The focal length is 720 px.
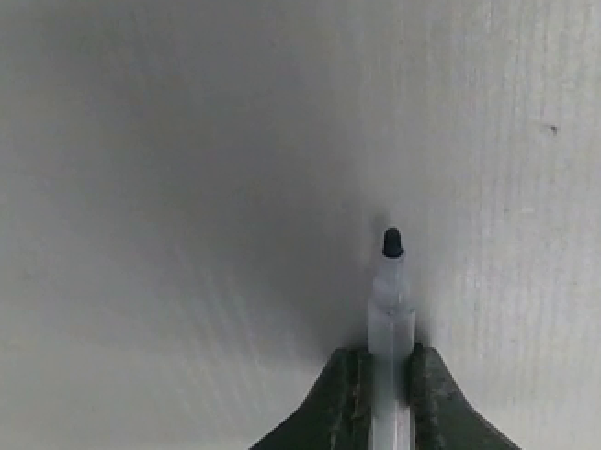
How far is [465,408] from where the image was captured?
10.2 cm

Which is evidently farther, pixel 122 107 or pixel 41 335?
pixel 41 335

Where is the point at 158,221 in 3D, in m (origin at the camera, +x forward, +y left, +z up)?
(0.131, 0.024, 0.000)

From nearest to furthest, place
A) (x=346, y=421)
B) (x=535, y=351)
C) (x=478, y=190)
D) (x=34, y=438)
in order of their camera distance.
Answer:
(x=346, y=421) < (x=478, y=190) < (x=535, y=351) < (x=34, y=438)

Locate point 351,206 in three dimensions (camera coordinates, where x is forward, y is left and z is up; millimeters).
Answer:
(126, -9, 3)

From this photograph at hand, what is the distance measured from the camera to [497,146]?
11.8 centimetres

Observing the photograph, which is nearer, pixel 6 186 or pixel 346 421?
pixel 346 421

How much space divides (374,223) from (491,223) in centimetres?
2.1

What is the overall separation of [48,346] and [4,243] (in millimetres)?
26

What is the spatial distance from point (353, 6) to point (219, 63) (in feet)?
0.073

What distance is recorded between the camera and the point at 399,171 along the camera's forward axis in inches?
4.80

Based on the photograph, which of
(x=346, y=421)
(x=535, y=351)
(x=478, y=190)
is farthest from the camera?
(x=535, y=351)

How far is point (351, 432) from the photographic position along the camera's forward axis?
0.103 m

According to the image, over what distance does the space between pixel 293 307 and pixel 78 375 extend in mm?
50

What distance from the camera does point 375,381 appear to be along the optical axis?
147mm

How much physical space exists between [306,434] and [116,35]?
6.4 cm

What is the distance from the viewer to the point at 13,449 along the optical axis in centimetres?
17.2

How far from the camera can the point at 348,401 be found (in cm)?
10.8

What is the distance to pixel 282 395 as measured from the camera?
0.156m

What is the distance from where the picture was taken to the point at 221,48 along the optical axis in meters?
0.112

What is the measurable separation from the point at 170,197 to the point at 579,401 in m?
0.098

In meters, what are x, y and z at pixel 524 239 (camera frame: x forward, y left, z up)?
(0.128, -0.041, -0.003)

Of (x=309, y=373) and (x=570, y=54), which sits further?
(x=309, y=373)
